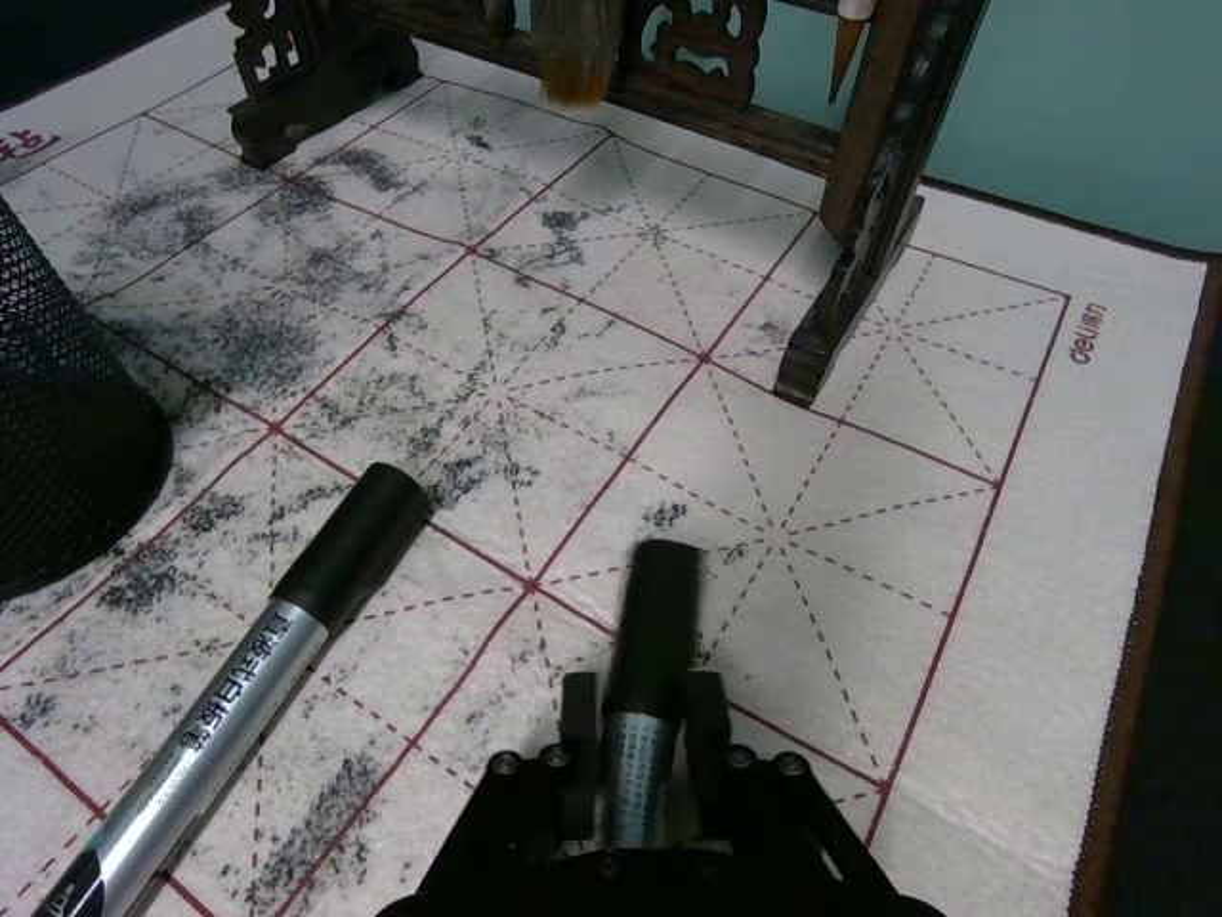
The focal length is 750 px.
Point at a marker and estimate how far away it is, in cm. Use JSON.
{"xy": [358, 545], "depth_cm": 19.5}
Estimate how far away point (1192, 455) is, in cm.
22.6
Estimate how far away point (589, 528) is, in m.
0.21
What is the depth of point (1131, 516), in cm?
21.5
